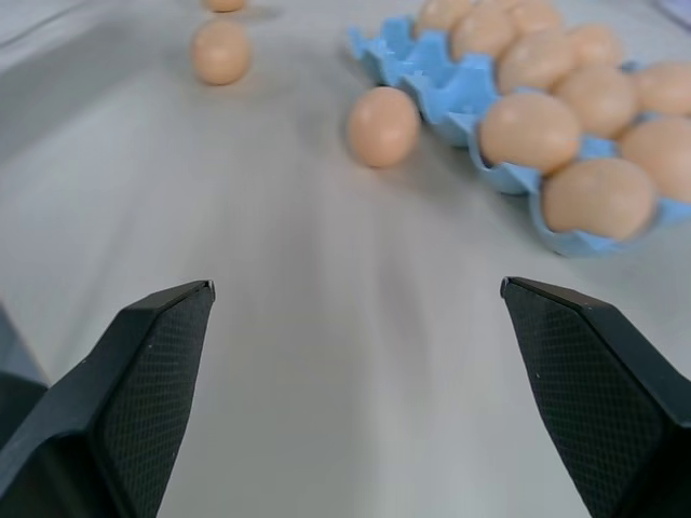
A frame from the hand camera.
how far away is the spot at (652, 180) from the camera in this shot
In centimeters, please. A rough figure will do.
about 20cm

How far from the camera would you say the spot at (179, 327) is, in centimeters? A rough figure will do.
about 8cm

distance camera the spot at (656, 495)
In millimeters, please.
about 57mm

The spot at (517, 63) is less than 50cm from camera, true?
yes

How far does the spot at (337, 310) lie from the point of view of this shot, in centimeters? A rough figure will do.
about 19cm

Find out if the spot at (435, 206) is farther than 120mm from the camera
yes

